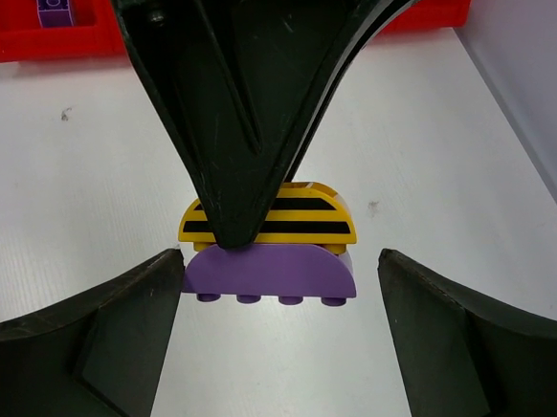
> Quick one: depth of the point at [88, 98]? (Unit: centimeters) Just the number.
41.5
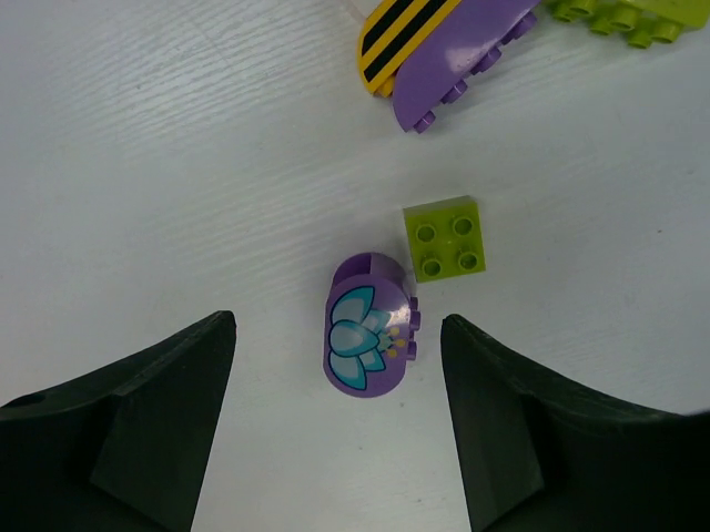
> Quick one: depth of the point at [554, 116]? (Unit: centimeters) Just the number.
18.5
